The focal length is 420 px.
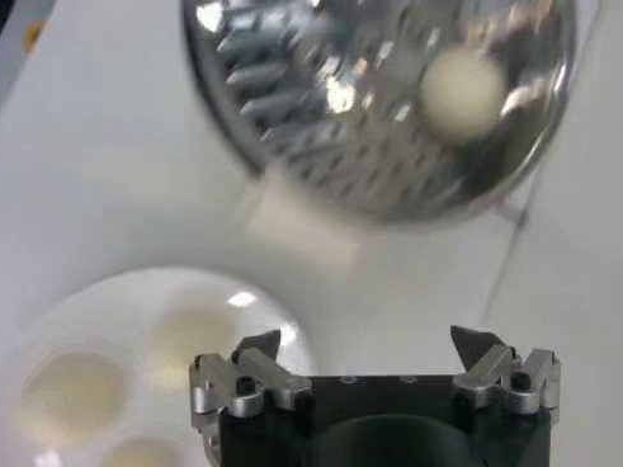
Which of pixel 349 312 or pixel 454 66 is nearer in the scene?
pixel 454 66

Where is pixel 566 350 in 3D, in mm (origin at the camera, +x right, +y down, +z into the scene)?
(391, 180, 601)

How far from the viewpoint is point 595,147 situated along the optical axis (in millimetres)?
598

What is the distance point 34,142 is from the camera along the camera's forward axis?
0.416 metres

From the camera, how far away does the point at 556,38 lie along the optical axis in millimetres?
324

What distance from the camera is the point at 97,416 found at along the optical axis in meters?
0.431

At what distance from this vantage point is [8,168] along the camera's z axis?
411 millimetres

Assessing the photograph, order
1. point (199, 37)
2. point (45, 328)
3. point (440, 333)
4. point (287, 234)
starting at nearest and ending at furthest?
point (199, 37)
point (45, 328)
point (287, 234)
point (440, 333)

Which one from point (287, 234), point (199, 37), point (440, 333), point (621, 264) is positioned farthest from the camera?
point (621, 264)

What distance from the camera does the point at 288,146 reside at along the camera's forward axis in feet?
1.076

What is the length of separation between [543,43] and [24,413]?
567 mm

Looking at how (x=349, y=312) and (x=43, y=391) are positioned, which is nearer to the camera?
(x=43, y=391)

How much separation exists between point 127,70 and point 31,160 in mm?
125

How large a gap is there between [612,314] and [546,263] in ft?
0.554

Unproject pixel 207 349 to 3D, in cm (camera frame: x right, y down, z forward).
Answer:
(-11.0, 12.4, 45.6)

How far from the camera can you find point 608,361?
0.628 m

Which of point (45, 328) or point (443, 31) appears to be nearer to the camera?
point (443, 31)

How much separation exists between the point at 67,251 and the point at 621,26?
80.0 centimetres

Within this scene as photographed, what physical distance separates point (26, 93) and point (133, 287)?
0.671 ft

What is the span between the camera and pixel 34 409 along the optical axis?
411 mm

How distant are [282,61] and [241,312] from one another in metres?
0.257

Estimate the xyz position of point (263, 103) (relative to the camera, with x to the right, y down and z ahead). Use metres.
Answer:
(-0.035, -0.097, 0.320)

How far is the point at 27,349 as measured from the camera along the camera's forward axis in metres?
0.400
